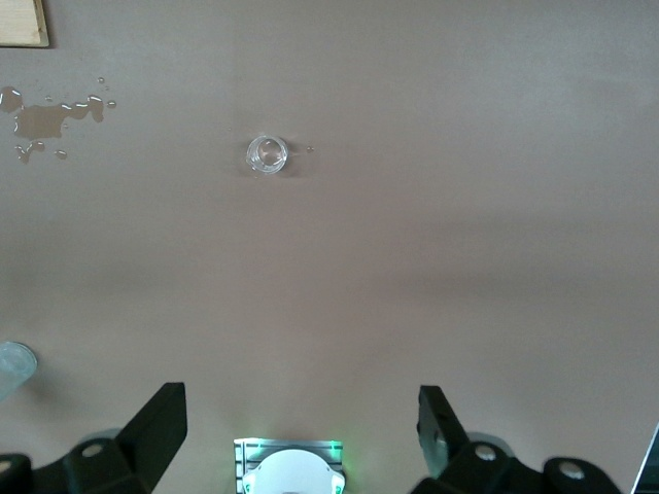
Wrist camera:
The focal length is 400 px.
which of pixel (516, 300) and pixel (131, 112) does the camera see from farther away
Pixel (516, 300).

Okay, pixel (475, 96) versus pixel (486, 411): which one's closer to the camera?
Pixel (475, 96).

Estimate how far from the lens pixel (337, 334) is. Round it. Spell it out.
Sixty-six centimetres.

